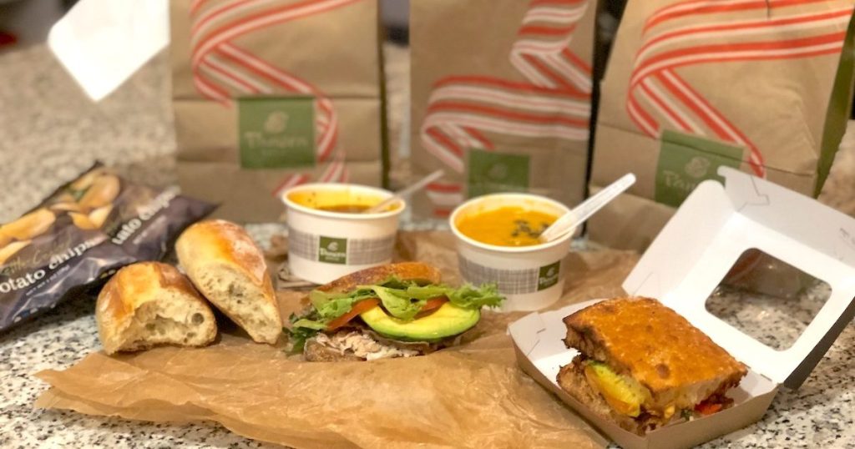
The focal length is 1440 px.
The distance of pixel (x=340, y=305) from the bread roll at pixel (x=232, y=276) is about 90 millimeters.
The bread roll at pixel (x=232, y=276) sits 1110 millimeters from the camera.
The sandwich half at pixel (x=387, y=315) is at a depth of 1095 millimeters.
